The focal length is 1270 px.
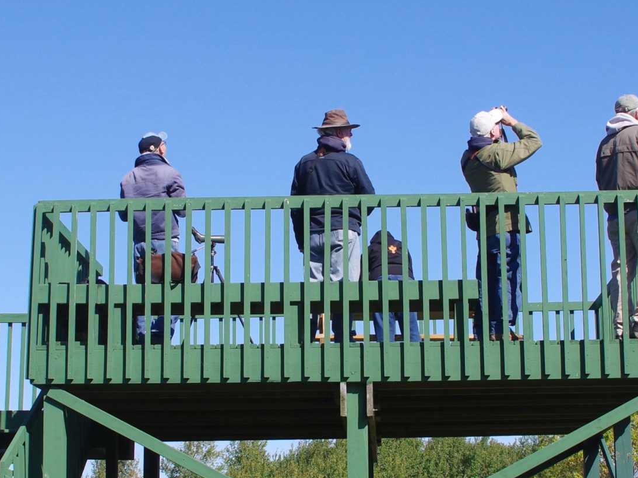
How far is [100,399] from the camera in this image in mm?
9946

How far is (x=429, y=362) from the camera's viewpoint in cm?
937

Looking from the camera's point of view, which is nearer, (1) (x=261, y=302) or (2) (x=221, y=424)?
(1) (x=261, y=302)

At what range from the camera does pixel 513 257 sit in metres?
9.56

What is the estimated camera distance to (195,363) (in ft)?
30.9

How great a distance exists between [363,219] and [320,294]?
65cm

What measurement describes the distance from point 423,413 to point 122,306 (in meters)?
3.06

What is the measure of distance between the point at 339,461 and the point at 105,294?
20.0 meters

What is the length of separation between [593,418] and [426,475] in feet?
71.0

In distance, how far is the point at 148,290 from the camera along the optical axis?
9516 mm

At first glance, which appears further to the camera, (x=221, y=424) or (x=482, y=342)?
(x=221, y=424)

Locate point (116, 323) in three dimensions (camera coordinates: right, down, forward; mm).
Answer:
(-1527, 641, 9578)

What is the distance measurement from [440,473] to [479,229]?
24116 mm

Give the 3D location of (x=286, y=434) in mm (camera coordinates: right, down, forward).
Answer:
(-318, 1907, 12282)

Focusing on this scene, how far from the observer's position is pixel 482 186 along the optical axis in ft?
32.8

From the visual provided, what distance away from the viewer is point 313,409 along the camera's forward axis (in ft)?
35.8

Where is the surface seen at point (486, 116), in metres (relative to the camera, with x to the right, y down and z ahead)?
(1.36, -0.99, 10.30)

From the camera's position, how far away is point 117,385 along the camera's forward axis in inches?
374

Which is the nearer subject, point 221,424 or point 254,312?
point 254,312

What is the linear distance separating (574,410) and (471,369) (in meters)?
1.99

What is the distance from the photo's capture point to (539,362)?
929 centimetres
